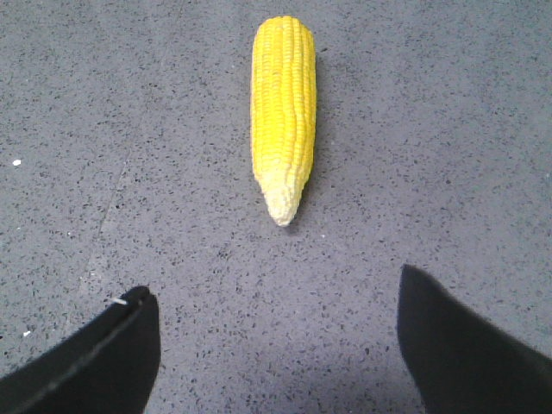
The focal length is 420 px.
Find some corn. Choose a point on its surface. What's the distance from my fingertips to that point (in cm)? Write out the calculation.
Where the fingertips would meet: at (284, 313), depth ≈ 11.7 cm
Corn: at (282, 77), depth ≈ 30.3 cm
Ahead = object depth − fingertip depth = 30.3 − 11.7 = 18.6 cm
Right of the fingertips ≈ 0.4 cm
Down from the fingertips ≈ -11.7 cm
Total distance = √(ahead² + right² + down²) = √(18.6² + 0.4² + (-11.7)²) = 22.0 cm
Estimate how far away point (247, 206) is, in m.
0.296
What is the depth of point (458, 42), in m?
0.400
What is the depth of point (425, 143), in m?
0.329
